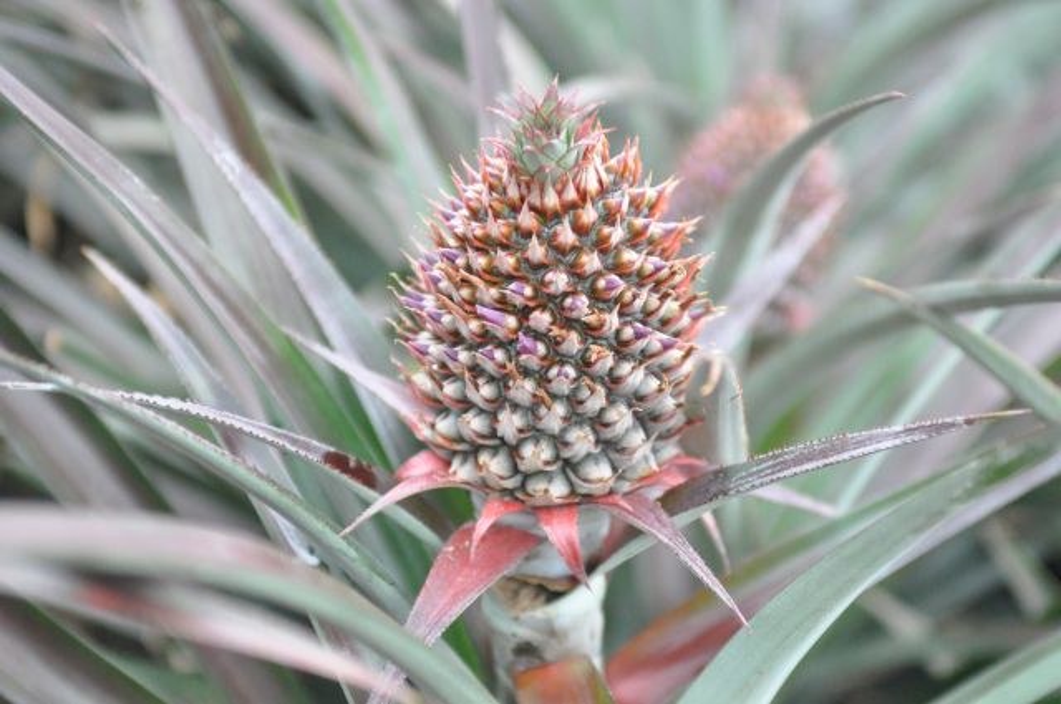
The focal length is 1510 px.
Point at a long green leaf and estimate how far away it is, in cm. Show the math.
Location: (783, 469)
Endpoints: (597, 568), (1012, 413)
Size in pixels = √((1012 - 597)² + (568 - 413)²) = 443 px
Actual size ≈ 11.0 cm
Depth = focal length · actual size / size in pixels = 1510 · 11.0 / 443 = 37.5 cm
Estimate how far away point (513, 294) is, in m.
0.39
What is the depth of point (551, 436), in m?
0.40
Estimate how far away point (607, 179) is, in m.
0.40
